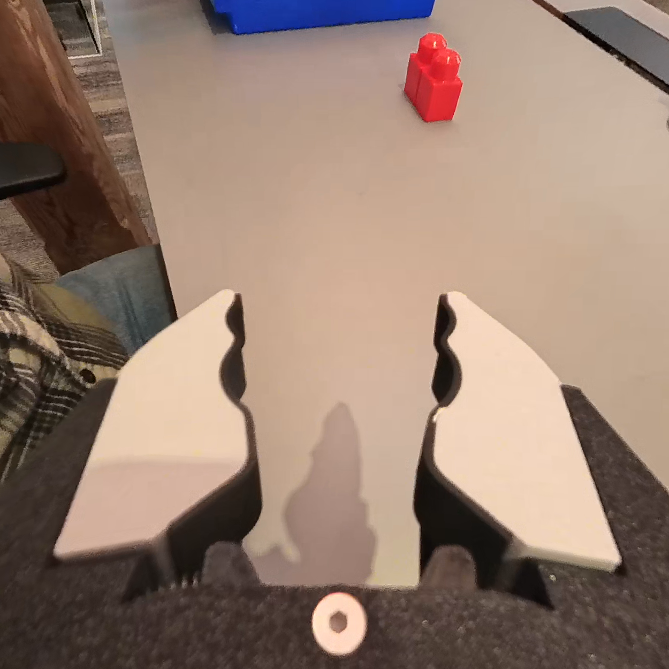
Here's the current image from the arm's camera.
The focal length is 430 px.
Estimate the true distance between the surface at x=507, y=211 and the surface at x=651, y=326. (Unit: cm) 14.2 centimetres
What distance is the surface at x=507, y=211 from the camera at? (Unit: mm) 366 millimetres
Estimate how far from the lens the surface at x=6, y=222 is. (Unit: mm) 1338 millimetres
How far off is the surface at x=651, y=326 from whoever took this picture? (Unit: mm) 306 millimetres
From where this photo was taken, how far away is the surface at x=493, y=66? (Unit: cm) 50.4 centimetres
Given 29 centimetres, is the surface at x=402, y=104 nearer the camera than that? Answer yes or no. no
